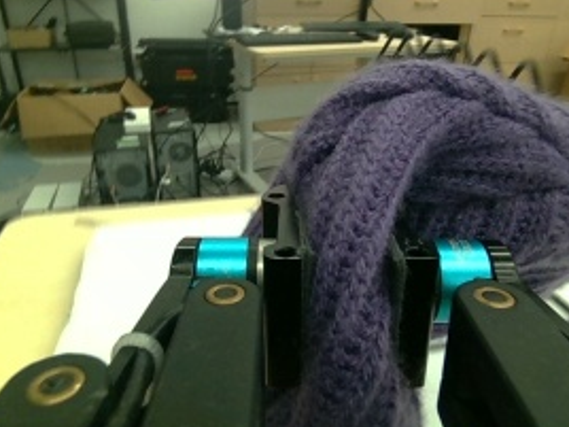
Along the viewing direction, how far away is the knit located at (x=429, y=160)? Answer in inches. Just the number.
3.6
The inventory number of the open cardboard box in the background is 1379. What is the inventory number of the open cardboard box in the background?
The open cardboard box's inventory number is 1379.
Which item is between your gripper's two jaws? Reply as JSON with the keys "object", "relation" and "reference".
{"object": "purple knitted fabric", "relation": "between", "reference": "gripper jaws"}
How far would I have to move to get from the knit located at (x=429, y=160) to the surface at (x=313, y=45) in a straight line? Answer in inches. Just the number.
60.7
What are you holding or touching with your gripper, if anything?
A purple knitted item.
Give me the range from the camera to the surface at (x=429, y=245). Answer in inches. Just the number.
3.5
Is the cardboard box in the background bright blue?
No, it's brown.
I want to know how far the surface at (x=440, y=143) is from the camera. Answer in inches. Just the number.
3.5
